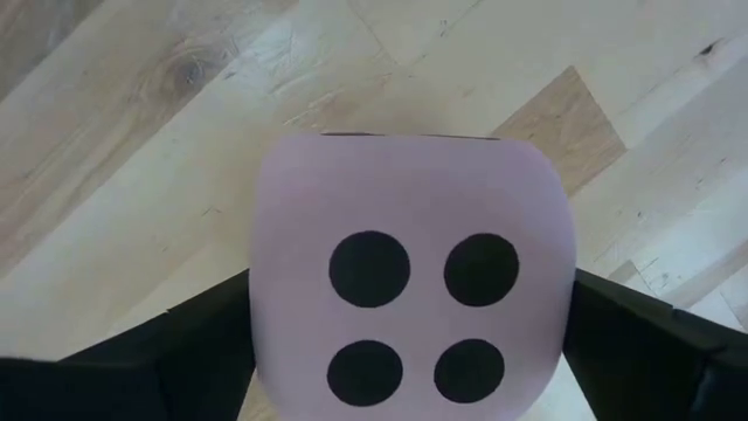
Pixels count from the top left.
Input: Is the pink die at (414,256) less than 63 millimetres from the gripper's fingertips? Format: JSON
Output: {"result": true}
